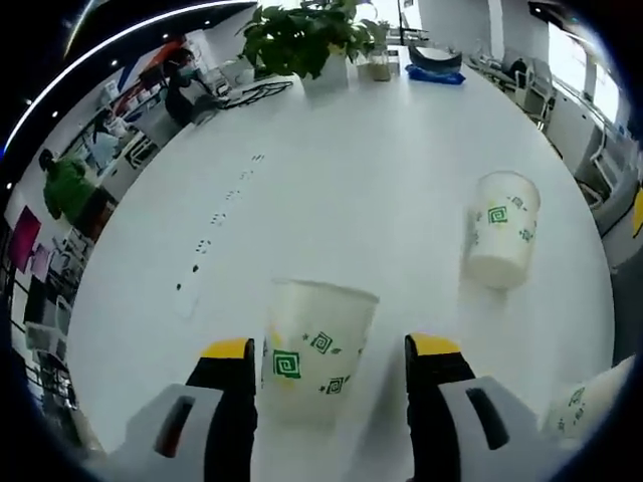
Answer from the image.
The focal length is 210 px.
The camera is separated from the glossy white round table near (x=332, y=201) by 23.7 centimeters.
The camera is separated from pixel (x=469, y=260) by 14.0 centimeters.
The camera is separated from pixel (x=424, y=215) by 20.3 centimeters.
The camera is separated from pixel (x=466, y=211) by 19.5 centimeters.
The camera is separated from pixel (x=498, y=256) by 11.7 centimeters.
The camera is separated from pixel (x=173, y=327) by 18.7 centimeters.
